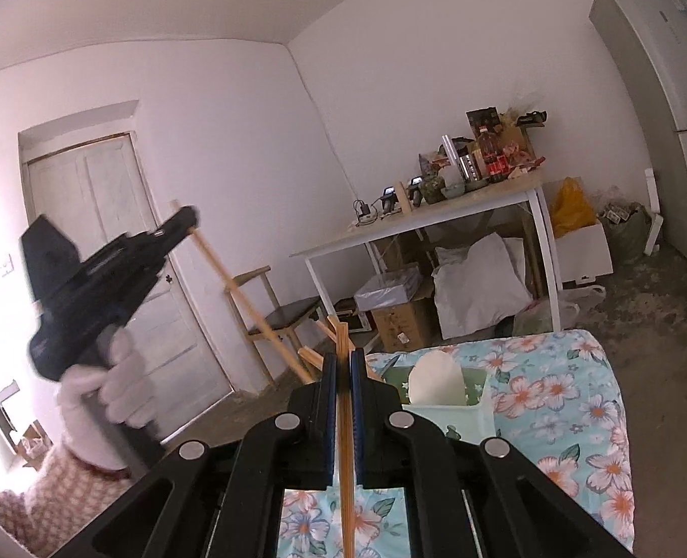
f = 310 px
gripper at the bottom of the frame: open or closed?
Closed, gripping something

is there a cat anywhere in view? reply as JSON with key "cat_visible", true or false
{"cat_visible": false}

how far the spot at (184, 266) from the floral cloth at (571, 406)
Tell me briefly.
About 1.94m.

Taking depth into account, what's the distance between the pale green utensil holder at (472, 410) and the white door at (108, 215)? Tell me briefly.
2.08m

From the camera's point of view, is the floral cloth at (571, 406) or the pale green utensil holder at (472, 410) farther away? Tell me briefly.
The floral cloth.

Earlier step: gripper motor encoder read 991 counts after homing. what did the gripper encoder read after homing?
It read 991 counts after homing.

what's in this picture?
A tilted view of a room with a floral cloth and a pale green container in front, a cluttered table and chair behind, a white door on the left, and a gloved hand with a second black gripper device.

